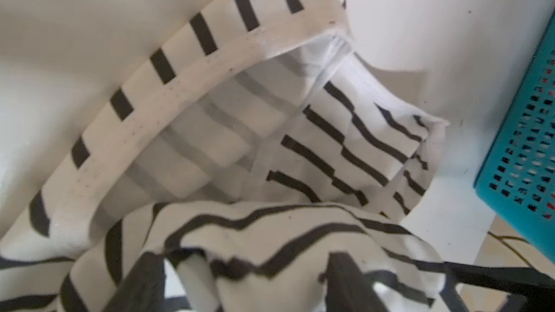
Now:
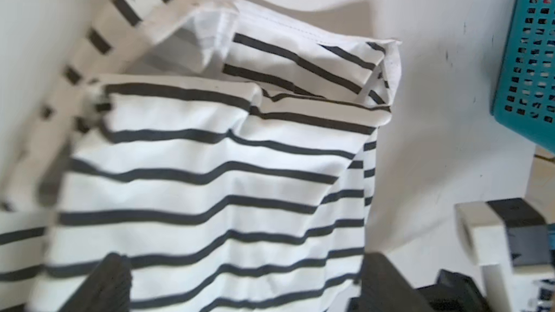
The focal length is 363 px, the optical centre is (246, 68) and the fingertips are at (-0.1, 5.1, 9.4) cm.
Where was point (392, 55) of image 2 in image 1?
[435, 135]
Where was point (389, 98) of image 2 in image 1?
[425, 181]
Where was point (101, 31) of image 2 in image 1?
[209, 22]
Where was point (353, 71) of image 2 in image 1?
[400, 140]
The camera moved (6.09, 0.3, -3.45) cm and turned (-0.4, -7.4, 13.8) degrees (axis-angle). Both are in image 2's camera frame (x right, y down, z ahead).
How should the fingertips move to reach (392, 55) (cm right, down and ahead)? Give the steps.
Match in image 1: (435, 135)
Lens distortion: small
Without the rotation = (435, 135) rotated by (0.4, 7.4, -13.8) degrees = (510, 81)
Shift in x = 510 − 392 = 118 px
Pixels from centre = 510 − 246 = 264 px
Depth = (focal length × move right − pixels from centre × move ahead) ÷ shift = (363 × 6.09 − 264 × (-3.45)) ÷ 118 = (2210.67 − (-910.8)) ÷ 118 = 3121.47 ÷ 118 = 26.5 cm
Right of the camera = (x − centre x) × depth ÷ focal length = (392 − 246) × 26.5 ÷ 363 = 10.7 cm
Down from the camera = (y − centre y) × depth ÷ focal length = (55 − 68) × 26.5 ÷ 363 = -0.9 cm
Offset = (right, down, depth) − fingertips = (10.7, -0.9, 26.5) − (-0.1, 5.1, 9.4) = (10.8, -6.0, 17.1) cm
Is that point where the fingertips would close? no
